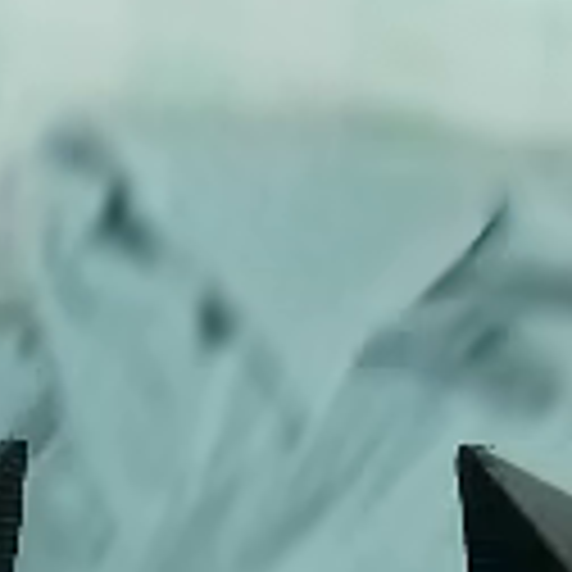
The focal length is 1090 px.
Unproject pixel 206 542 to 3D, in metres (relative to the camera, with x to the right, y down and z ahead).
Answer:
(-0.025, 0.082, 0.346)

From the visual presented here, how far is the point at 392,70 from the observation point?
39.4 cm

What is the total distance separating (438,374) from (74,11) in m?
0.174

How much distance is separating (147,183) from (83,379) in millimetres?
66

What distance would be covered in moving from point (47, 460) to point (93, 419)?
1.9 cm

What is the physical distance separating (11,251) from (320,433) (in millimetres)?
118

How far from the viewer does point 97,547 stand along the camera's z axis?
0.333 meters

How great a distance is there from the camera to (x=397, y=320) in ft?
1.259

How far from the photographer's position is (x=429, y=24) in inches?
15.81

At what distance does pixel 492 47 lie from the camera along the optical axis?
0.411 meters

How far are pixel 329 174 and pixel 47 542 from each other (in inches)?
6.07

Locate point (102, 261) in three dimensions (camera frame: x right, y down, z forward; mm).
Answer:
(-58, -8, 346)

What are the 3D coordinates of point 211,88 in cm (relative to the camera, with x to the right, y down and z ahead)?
(-2.5, -6.6, 36.6)

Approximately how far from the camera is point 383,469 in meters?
0.373

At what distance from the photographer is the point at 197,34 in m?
0.367

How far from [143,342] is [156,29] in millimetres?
104

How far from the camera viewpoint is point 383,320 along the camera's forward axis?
0.382 meters

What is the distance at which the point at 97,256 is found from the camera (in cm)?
34.5
